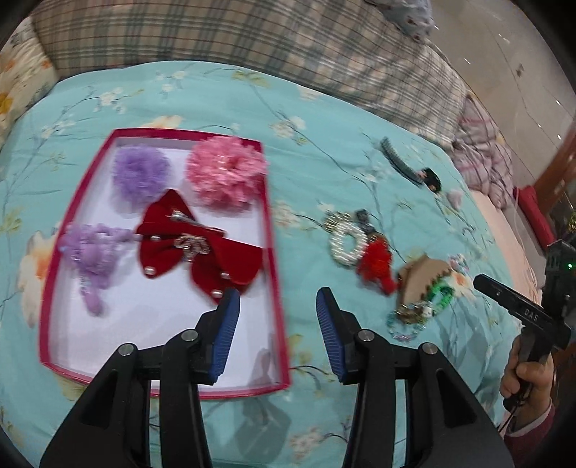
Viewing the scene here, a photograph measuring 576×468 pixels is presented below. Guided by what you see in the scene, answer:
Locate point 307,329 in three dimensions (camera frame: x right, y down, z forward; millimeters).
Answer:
(29, 90, 199)

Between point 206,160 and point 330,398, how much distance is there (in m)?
0.271

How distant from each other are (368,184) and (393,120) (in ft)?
1.252

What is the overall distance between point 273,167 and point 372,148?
232mm

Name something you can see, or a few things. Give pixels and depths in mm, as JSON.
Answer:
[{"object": "red bow", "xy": [202, 248], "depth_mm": 188}, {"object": "purple pom", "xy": [140, 176], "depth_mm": 195}, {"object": "red tray", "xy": [252, 324], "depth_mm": 185}, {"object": "lilac scrunchie", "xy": [92, 252], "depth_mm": 137}, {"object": "pink pom", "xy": [225, 171], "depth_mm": 223}]

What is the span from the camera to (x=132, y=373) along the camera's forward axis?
0.174ft

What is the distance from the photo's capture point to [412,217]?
0.332 meters

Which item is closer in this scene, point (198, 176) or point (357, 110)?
point (198, 176)

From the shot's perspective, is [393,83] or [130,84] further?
[393,83]

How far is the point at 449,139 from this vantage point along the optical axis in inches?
22.86

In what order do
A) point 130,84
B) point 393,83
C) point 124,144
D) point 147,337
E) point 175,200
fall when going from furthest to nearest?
point 393,83 > point 130,84 > point 124,144 > point 175,200 > point 147,337

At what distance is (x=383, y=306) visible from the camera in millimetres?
230

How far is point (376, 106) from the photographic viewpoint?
0.502m

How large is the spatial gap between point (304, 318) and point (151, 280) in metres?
0.148

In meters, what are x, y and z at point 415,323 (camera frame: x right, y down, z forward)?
(0.169, 0.106, 0.217)

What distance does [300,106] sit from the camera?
382mm

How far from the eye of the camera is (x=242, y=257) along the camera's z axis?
0.635 feet

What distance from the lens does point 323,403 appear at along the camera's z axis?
16.0 cm
